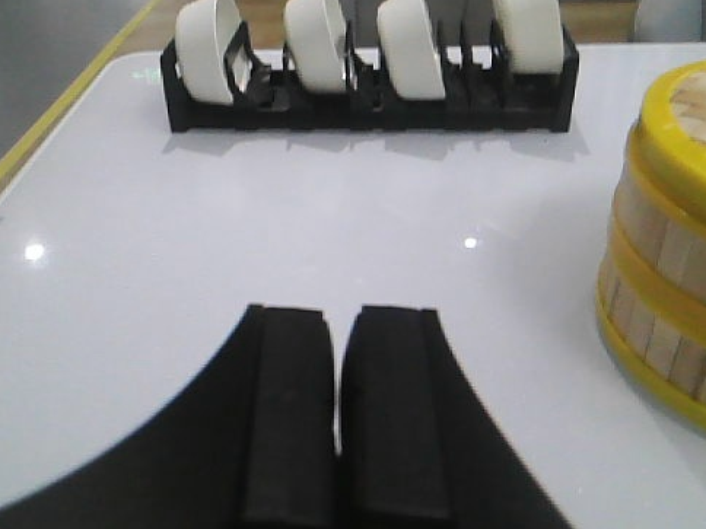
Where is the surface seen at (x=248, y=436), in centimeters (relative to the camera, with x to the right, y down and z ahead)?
(-1.2, 2.0, 8.6)

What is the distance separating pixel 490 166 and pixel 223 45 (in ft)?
0.946

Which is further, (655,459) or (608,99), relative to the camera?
(608,99)

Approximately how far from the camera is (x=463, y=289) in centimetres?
51.9

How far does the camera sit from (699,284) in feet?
1.253

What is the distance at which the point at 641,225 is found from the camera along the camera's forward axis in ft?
1.348

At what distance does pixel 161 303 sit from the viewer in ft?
1.678

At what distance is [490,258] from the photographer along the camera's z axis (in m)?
0.548

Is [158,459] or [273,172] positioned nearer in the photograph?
[158,459]

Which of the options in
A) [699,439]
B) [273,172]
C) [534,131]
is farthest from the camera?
[534,131]

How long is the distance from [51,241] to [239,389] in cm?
53.1

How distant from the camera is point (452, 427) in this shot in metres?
0.090

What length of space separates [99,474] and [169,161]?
62.9cm

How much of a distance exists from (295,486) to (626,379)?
41.1cm

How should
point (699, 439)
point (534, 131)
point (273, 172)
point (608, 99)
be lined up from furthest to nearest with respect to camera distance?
1. point (608, 99)
2. point (534, 131)
3. point (273, 172)
4. point (699, 439)

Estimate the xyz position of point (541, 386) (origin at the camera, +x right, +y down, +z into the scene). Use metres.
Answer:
(0.114, 0.073, 0.446)

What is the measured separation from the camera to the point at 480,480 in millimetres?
81

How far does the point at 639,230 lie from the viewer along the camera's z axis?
41.4cm

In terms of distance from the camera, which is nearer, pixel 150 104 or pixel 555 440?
pixel 555 440

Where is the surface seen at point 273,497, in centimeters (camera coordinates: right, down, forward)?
(-0.8, 2.4, 7.7)

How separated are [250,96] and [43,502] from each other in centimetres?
67.9

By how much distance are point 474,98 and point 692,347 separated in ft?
1.259

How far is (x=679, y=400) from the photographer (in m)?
0.421
